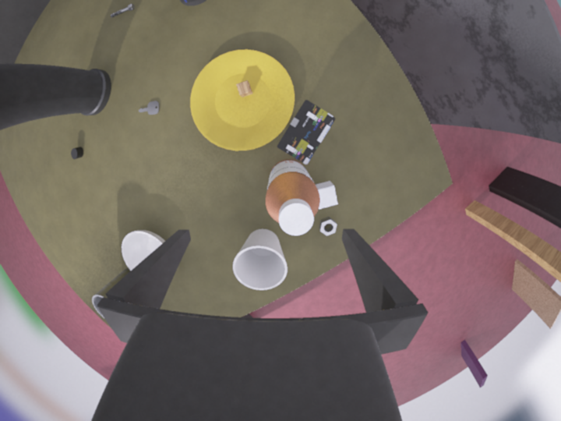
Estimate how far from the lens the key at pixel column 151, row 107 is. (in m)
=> 0.299
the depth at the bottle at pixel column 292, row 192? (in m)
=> 0.212
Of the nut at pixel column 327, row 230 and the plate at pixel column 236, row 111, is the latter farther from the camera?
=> No
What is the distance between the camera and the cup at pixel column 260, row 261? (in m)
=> 0.381
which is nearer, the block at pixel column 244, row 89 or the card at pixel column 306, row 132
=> block
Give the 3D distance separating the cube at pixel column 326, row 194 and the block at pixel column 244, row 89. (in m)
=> 0.191
